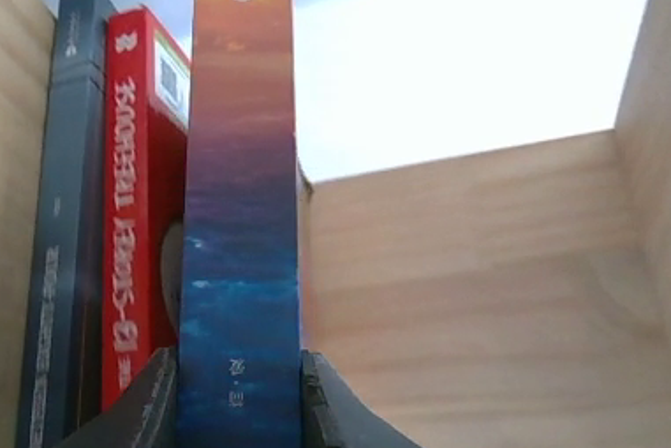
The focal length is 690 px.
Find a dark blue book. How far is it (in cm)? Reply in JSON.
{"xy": [60, 399], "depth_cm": 18.7}
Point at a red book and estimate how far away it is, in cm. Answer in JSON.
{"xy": [145, 64], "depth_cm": 22.9}
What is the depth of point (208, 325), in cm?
13.6
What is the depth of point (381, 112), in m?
0.494
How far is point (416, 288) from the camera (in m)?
0.318
